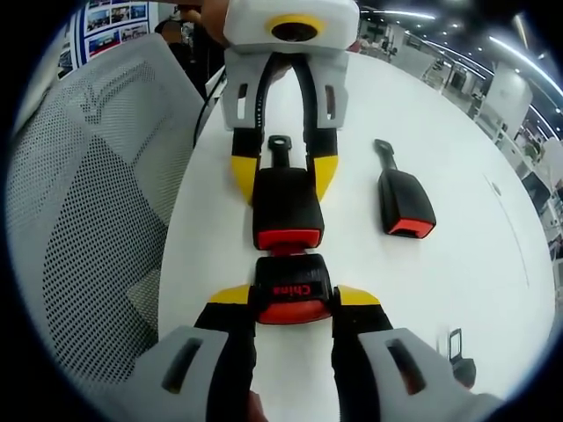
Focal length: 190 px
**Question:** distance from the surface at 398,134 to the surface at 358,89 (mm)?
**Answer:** 215

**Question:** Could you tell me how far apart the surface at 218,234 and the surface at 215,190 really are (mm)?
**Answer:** 52

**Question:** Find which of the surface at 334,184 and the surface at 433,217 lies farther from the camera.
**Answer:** surface at 334,184

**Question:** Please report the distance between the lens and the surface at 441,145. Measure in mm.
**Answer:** 282

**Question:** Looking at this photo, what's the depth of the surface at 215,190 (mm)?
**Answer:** 183

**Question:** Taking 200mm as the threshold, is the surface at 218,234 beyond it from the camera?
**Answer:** Nope

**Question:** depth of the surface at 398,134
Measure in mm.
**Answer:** 273

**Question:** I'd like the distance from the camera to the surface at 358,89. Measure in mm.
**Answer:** 387

